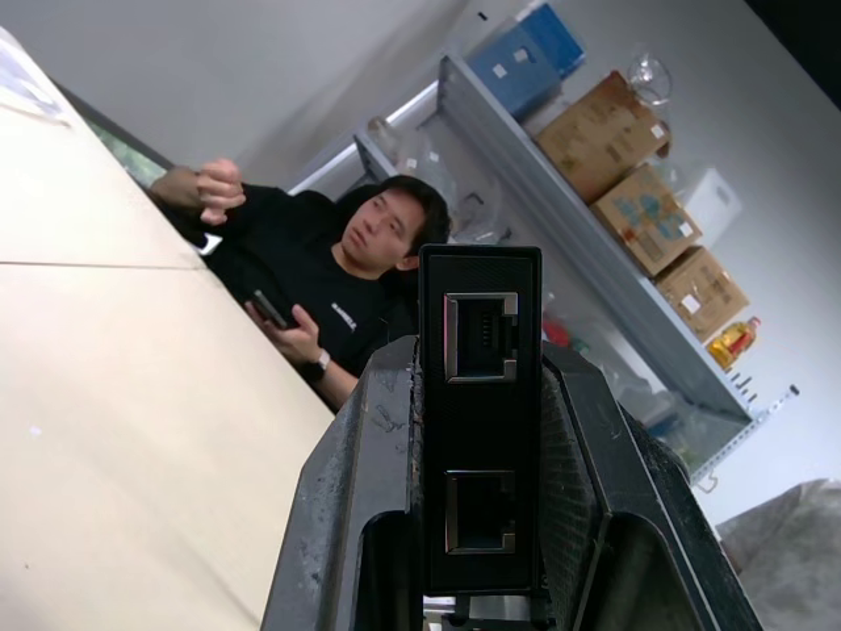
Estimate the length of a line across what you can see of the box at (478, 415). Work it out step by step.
Real size ~ 5.7 cm
Edges: (476, 245), (482, 595)
Size in pixels = sqrt((482 - 476)**2 + (595 - 245)**2) = 350 px
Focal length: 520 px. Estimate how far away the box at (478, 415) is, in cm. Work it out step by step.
Distance = focal length * real size / size in pixels = 520 * 5.7 / 350 = 8.5 cm
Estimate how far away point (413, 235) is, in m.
1.098
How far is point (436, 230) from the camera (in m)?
1.108
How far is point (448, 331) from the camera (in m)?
0.085
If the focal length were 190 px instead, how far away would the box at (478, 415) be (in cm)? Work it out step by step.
Distance = focal length * real size / size in pixels = 190 * 5.7 / 350 = 3.1 cm
